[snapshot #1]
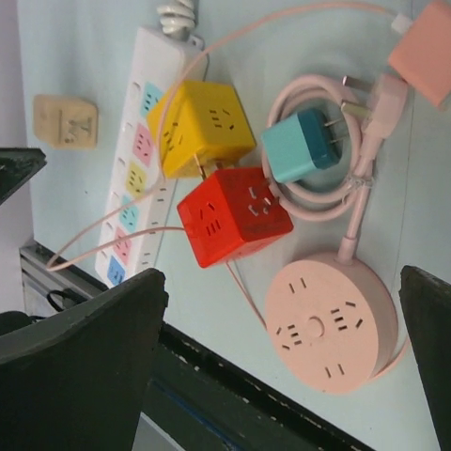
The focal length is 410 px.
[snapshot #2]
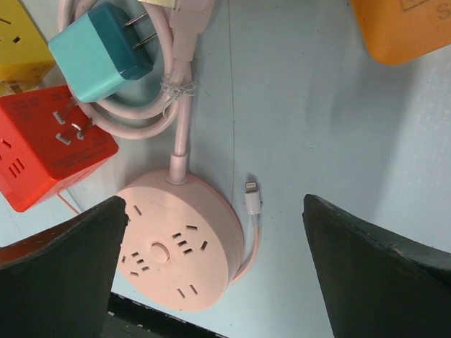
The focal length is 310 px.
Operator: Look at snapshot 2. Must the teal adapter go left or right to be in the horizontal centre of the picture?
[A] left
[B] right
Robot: [B]
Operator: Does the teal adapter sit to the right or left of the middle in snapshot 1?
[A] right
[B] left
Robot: [A]
